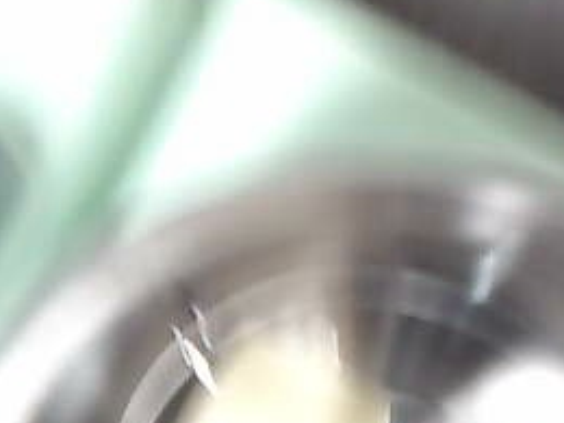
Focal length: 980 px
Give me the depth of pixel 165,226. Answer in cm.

Looks like 16.6 centimetres.

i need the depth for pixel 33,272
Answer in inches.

It's 7.2 inches away.

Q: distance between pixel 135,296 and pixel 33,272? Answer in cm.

2.8 centimetres or so.

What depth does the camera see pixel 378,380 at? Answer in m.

0.198 metres.

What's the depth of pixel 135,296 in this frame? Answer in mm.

I'd estimate 168 millimetres.

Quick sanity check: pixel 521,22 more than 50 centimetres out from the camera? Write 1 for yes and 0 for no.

0

